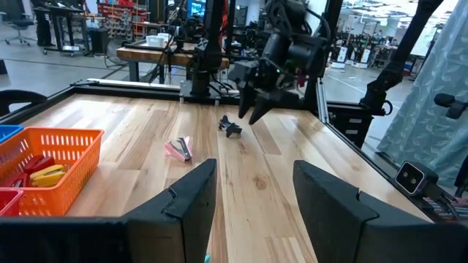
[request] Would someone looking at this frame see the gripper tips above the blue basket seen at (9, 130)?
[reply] no
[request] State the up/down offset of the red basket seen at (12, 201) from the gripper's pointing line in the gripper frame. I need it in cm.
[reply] 8.0 down
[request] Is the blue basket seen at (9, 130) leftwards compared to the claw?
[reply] yes
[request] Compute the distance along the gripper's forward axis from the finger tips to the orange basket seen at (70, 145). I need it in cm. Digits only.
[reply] 25.0
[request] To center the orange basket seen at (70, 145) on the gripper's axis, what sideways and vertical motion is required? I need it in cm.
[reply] 27.6 left and 9.0 down
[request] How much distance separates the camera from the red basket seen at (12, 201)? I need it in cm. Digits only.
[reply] 22.0
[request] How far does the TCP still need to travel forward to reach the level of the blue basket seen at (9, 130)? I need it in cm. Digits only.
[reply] 23.0
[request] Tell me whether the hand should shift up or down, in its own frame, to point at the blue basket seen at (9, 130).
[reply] down
